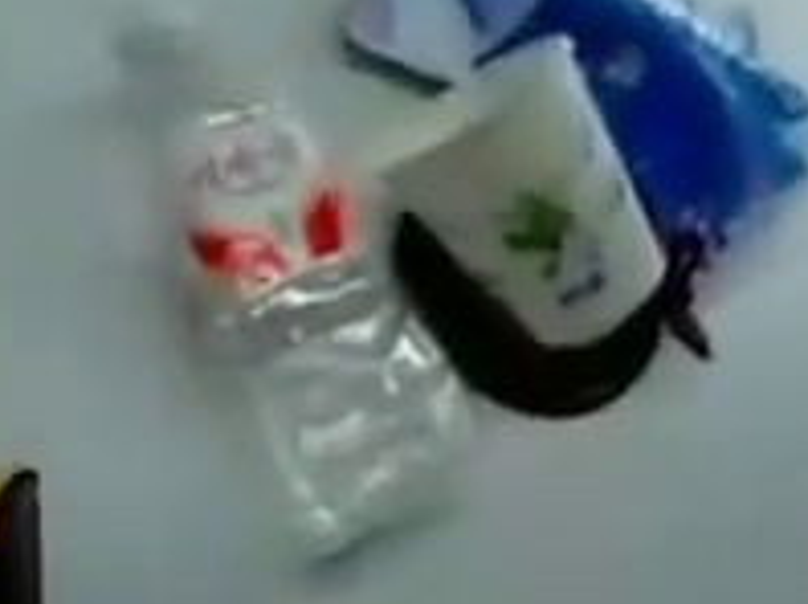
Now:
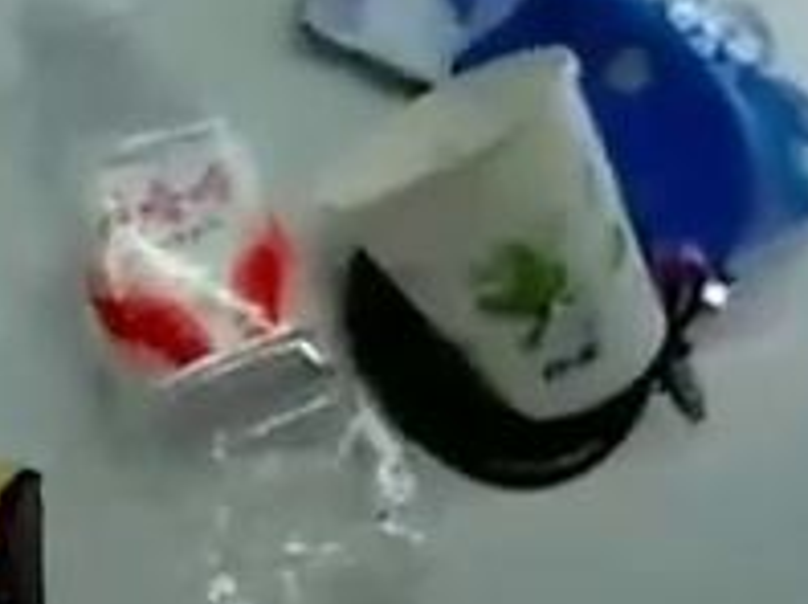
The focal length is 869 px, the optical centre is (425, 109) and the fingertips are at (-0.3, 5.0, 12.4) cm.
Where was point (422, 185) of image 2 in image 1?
[451, 146]
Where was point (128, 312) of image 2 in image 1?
[220, 245]
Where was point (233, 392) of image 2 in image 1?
[303, 323]
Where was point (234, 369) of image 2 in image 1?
[304, 303]
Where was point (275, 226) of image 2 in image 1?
[333, 185]
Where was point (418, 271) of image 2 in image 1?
[452, 223]
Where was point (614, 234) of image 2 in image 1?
[613, 183]
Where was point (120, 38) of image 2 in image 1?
[195, 47]
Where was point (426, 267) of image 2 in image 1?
[458, 218]
